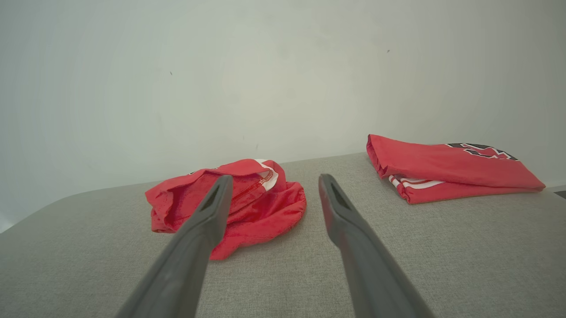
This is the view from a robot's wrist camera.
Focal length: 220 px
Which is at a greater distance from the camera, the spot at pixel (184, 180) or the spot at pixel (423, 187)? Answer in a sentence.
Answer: The spot at pixel (423, 187) is further away.
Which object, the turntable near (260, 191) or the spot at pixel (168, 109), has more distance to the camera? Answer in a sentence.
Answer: I can't tell, because I don't see any turntable.
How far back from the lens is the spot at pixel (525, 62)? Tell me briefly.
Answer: About 51.6 cm.
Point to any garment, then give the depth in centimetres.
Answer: (248, 203), 26.5 cm
